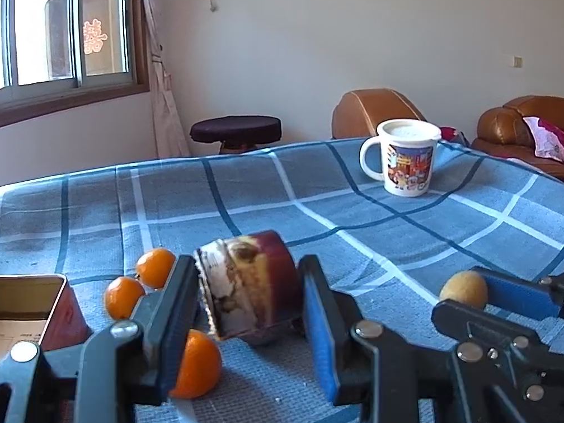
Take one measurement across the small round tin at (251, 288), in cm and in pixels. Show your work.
Physical size ≈ 3.2 cm
Edge pixels: (202, 298), (300, 279)
Size in the image = √((300 − 202)² + (298 − 279)²) = 100 px
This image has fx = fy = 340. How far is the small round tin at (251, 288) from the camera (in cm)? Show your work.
Depth = focal length × physical size / size in the image = 340 × 3.2 / 100 = 10.9 cm
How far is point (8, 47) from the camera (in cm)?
115.4
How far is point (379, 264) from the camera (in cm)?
30.5
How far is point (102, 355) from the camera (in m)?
0.067
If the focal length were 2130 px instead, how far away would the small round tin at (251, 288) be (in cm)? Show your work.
Depth = focal length × physical size / size in the image = 2130 × 3.2 / 100 = 68.2 cm
